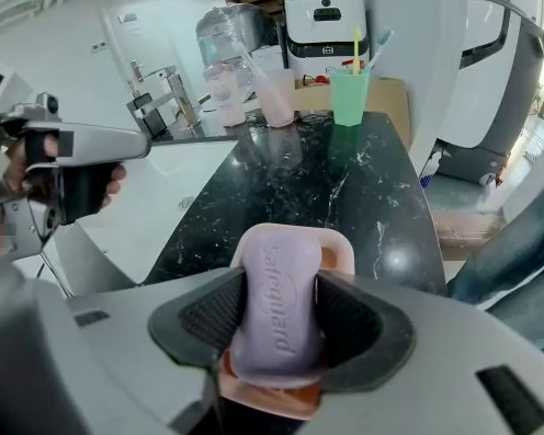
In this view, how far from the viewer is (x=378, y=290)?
0.06 metres

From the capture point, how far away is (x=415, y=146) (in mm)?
478

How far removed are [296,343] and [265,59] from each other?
1071mm

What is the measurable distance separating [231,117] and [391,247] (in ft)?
1.22

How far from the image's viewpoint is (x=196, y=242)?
181 millimetres

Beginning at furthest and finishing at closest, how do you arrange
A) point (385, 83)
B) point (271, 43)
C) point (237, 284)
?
point (271, 43)
point (385, 83)
point (237, 284)

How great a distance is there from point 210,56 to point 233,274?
37.2 cm

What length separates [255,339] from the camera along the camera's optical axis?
84 millimetres

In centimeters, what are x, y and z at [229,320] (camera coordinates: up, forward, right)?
(-5.7, 8.5, -2.3)

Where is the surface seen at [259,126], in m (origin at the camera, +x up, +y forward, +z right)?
(0.189, 0.311, -0.029)

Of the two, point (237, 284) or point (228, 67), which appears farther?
point (228, 67)

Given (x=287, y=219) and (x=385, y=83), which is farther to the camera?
(x=385, y=83)

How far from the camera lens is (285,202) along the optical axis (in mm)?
187

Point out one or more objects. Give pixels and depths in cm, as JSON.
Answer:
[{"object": "black marble countertop", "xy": [341, 174], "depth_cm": 19.1}, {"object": "salmon-pink soap dish", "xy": [339, 247], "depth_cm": 11.7}]

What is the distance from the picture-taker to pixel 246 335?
88 mm

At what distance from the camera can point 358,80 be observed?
18.0 centimetres

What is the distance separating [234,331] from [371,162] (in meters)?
0.23

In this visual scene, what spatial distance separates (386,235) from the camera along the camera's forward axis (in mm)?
139
